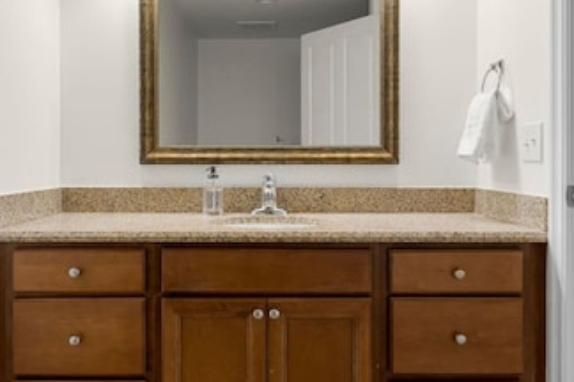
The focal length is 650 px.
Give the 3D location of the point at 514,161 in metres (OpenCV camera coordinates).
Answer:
(0.77, -0.10, 2.22)

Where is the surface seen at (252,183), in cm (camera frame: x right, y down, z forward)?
(-14, -3, 258)

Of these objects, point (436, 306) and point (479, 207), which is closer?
point (436, 306)

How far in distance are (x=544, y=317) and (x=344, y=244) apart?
64 cm

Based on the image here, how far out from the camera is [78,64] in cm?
253

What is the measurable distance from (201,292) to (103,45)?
3.72ft

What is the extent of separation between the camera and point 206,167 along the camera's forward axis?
8.47 feet

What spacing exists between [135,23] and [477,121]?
53.2 inches

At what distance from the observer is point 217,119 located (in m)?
2.55

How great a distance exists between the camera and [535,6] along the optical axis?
2.00 meters

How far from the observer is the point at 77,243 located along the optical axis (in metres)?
1.97

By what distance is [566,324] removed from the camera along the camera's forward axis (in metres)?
1.90

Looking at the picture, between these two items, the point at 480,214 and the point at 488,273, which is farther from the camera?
the point at 480,214

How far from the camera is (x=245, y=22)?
2.52m

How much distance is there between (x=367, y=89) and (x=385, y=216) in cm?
51

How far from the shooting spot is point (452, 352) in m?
2.01

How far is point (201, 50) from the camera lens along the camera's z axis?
2.54m

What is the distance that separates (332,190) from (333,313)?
68 centimetres

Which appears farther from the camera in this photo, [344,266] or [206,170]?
[206,170]

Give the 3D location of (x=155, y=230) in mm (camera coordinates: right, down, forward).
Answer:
(-405, 120, 1995)

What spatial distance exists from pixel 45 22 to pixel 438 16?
1.51 metres
